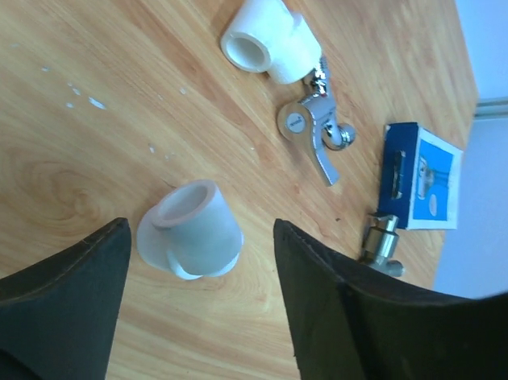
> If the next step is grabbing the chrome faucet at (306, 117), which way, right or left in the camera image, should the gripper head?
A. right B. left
A.
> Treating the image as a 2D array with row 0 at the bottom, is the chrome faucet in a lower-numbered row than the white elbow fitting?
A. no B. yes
B.
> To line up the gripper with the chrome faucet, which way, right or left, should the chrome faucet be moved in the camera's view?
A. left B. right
A.
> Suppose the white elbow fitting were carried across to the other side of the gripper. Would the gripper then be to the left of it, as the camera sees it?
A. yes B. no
B.
